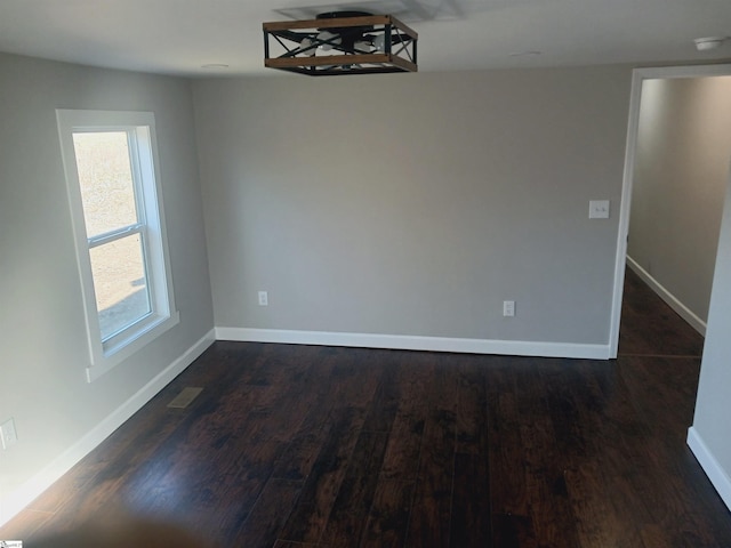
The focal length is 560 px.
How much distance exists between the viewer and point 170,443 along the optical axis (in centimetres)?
334

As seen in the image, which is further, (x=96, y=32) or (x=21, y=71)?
(x=21, y=71)

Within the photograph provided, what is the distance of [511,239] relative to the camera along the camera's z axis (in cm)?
423

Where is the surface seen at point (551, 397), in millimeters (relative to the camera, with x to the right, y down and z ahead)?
(1248, 833, 3785)

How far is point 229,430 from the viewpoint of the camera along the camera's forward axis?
11.3 ft

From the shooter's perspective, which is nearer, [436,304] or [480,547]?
[480,547]

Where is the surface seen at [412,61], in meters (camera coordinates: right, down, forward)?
(0.17, -0.75, 1.99)

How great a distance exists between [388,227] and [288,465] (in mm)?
1993

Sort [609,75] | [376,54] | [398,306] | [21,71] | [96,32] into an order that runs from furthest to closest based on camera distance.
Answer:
[398,306], [609,75], [21,71], [96,32], [376,54]

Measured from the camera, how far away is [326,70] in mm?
2188

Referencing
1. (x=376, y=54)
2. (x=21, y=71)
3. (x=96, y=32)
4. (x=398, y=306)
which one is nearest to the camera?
(x=376, y=54)

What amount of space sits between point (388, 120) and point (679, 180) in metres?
2.95

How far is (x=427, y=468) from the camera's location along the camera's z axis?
304 cm

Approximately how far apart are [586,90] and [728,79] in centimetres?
134

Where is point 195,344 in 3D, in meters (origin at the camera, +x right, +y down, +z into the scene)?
(-1.37, 0.57, 4.54)

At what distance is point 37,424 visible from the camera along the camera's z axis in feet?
9.45

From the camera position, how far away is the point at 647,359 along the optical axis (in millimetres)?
4324

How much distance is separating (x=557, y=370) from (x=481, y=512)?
1778mm

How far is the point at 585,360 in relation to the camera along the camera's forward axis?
4.34 m

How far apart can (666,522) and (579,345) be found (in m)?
1.87

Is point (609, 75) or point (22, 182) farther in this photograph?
point (609, 75)

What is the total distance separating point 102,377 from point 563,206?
3298 mm

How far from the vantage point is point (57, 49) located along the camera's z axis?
253cm
